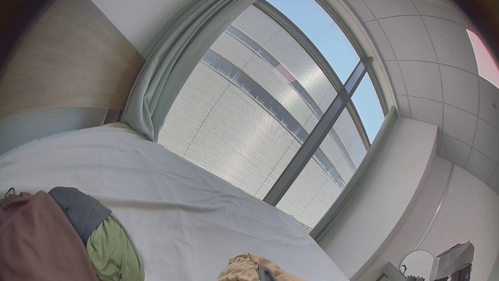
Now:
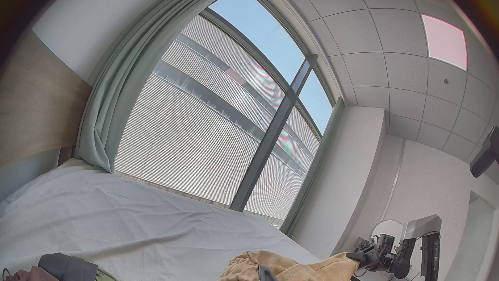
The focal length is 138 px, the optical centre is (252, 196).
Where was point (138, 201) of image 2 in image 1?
[174, 173]
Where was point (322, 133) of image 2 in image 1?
[371, 142]
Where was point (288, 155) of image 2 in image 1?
[330, 162]
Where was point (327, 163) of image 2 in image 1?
[369, 177]
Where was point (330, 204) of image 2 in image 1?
[366, 221]
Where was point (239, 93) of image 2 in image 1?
[288, 91]
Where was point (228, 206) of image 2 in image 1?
[261, 200]
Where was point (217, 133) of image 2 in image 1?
[261, 127]
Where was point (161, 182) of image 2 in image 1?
[200, 164]
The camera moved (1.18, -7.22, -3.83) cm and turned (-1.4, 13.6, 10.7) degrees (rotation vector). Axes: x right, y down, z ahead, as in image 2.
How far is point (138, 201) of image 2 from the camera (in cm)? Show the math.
Same point in image 1: (174, 173)
Lens distortion: too large to triangulate
Depth by eye ≈ 61.7 cm
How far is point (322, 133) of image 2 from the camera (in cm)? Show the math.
Same point in image 1: (371, 142)
Lens distortion: too large to triangulate
Depth by eye ≈ 217.3 cm
